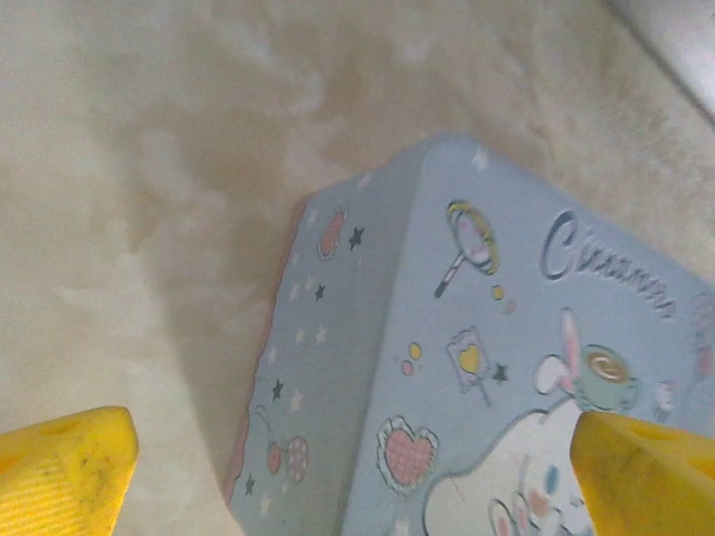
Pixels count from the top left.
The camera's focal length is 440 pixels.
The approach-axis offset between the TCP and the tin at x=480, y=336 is 25 millimetres.
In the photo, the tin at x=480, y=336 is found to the right of the gripper.
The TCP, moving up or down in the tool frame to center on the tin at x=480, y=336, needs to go 7 millimetres up.
